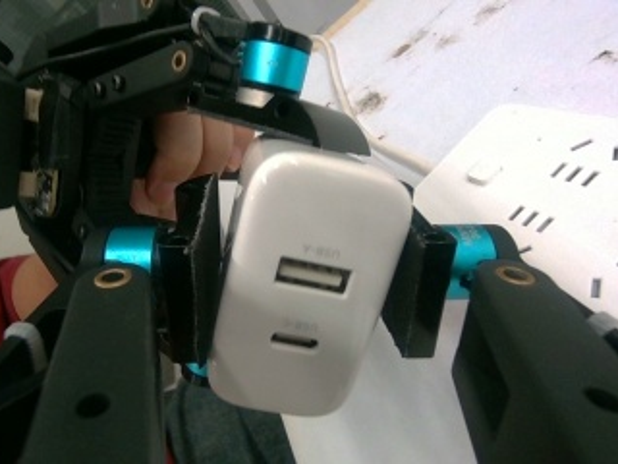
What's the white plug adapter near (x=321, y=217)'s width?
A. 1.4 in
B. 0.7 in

A.

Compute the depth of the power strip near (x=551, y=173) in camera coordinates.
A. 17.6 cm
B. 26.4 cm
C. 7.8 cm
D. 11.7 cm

A.

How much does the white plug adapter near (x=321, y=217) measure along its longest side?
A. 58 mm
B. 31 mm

A.

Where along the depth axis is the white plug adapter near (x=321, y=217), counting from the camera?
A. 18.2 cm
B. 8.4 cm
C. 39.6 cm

B.

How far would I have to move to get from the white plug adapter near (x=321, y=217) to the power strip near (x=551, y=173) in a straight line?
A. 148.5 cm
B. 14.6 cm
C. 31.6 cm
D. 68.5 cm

B.

